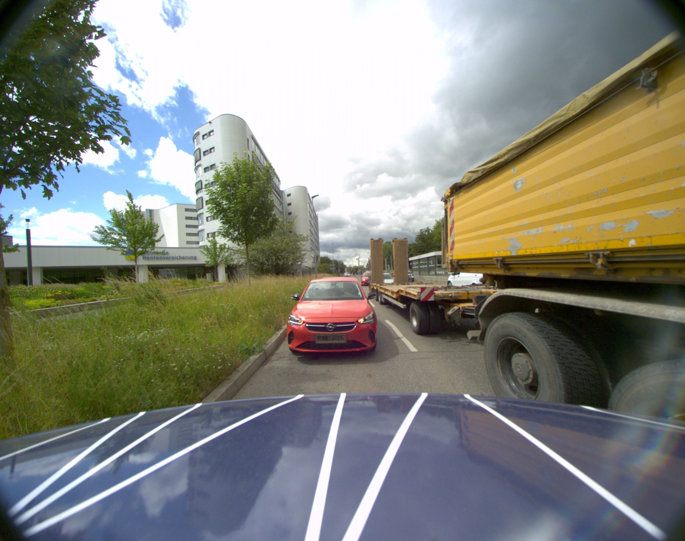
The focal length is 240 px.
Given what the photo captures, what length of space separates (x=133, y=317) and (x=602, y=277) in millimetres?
7204

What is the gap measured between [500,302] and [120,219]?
2056 cm

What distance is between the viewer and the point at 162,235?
17.0 metres

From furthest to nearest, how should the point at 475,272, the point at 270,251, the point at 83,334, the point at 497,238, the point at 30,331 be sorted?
the point at 270,251 > the point at 30,331 > the point at 83,334 > the point at 475,272 > the point at 497,238

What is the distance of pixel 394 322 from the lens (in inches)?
307

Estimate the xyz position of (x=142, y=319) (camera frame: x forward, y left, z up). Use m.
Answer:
(5.36, 4.49, -1.03)

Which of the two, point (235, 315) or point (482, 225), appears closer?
point (482, 225)

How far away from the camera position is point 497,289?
262cm

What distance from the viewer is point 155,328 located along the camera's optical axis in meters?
5.15

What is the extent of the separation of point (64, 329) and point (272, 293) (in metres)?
4.90

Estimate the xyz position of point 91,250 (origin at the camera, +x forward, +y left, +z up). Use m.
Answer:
(30.23, 31.72, 2.90)

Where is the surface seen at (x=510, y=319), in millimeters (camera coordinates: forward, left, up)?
(2758, -1914, -527)

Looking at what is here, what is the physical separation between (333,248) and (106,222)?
142 ft

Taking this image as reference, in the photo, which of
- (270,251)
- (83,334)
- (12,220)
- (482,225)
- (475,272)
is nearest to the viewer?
(482,225)

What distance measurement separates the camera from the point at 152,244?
15.9 m

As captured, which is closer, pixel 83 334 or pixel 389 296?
pixel 83 334

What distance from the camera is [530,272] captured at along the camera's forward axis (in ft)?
6.83

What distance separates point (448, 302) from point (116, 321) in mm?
8323

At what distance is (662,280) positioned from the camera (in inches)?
46.0

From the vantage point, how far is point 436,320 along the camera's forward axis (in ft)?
17.6

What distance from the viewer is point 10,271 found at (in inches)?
1283

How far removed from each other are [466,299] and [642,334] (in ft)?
13.0

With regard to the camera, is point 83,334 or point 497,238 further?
point 83,334
